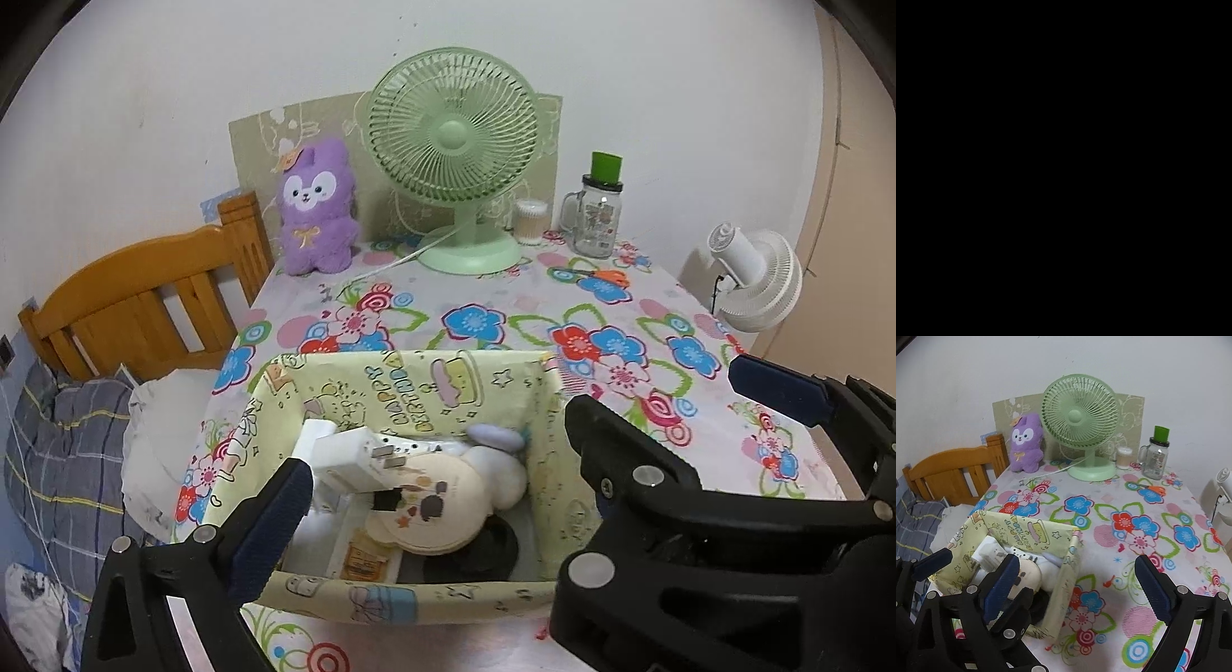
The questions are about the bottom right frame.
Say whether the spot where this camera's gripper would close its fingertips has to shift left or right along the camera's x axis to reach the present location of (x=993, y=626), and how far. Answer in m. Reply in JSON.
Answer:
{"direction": "left", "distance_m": 0.053}

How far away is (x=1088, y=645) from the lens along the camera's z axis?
0.521 feet

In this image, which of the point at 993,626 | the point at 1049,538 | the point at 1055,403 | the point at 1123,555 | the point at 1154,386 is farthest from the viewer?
the point at 1154,386

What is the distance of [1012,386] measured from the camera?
0.472 meters

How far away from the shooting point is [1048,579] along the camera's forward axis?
227mm

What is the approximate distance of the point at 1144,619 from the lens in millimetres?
174

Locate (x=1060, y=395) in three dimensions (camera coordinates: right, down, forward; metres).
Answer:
(-0.015, -0.273, 0.333)

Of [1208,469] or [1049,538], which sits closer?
[1049,538]

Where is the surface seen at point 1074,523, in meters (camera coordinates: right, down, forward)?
(0.023, 0.044, 0.356)

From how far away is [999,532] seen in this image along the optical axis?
27.2cm

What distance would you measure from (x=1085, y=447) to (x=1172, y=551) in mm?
349

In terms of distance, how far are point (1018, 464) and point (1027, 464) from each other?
0.034 metres

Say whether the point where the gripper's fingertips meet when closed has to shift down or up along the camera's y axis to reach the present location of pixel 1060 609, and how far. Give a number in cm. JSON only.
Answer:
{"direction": "down", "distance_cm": 7.3}

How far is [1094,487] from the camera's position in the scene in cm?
46.6

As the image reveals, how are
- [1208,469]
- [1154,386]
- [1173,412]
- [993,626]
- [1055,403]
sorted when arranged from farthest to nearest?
[1208,469] → [1173,412] → [1154,386] → [1055,403] → [993,626]

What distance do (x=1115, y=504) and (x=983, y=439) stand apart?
0.623 meters

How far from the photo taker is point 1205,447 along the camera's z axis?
18.71 inches

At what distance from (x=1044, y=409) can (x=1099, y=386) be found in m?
0.159

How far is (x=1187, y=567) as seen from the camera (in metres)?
0.228

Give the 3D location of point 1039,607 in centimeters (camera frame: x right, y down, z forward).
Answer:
(-3.9, 15.2, 19.8)

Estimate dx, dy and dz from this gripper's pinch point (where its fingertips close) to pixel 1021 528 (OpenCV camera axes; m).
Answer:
(-0.081, -0.004, 0.124)

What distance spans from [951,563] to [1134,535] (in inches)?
14.03

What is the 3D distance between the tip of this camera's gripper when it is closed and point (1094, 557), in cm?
17.2

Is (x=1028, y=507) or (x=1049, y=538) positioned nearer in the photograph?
(x=1049, y=538)

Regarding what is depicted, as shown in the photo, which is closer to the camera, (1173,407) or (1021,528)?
(1021,528)

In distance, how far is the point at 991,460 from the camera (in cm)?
63.4

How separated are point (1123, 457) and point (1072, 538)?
43.9cm
